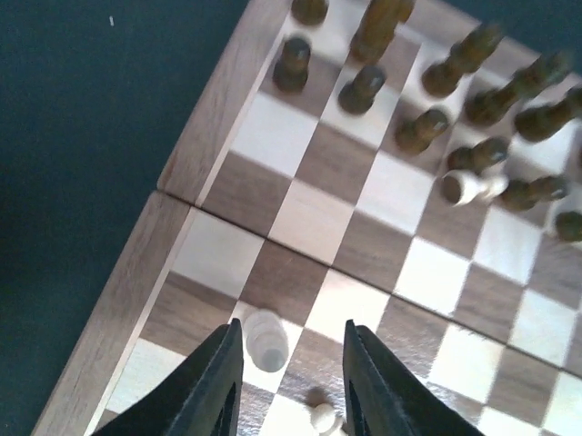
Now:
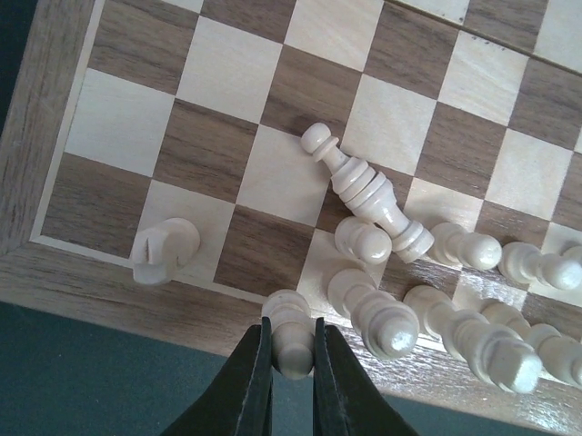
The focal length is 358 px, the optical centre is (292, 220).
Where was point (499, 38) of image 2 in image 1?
[482, 329]
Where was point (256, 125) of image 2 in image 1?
[274, 396]
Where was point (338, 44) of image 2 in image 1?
hidden
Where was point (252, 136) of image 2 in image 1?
[269, 405]
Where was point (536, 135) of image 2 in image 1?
[510, 413]
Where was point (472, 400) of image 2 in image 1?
out of view
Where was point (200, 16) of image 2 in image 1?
[239, 302]
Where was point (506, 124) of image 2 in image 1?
[485, 402]
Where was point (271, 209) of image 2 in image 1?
out of view
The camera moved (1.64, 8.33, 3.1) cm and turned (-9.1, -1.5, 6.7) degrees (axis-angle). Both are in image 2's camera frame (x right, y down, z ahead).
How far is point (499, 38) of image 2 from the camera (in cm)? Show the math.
Match in image 1: (482, 329)
Lens distortion: small
Corrected for the turn = (482, 329) rotated by (9.1, 1.5, -6.7) degrees = (496, 248)
Disparity in y = 248 - 38 = 210 px
Pixels from centre = 248 - 220 = 28 px
Depth = (focal length * move down - pixels from centre * move ahead) / disparity = (358 * 8.33 - 28 * 3.1) / 210 = (2982.14 - 86.8) / 210 = 2895.34 / 210 = 13.8 cm
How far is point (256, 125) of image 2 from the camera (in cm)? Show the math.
Match in image 1: (274, 396)
Lens distortion: small
Corrected for the turn = (274, 396) rotated by (9.1, 1.5, -6.7) degrees = (300, 330)
Disparity in y = 330 - 125 = 205 px
Pixels from centre = 330 - 220 = 110 px
Depth = (focal length * move down - pixels from centre * move ahead) / disparity = (358 * 8.33 - 110 * 3.1) / 205 = (2982.14 - 341) / 205 = 2641.14 / 205 = 12.9 cm
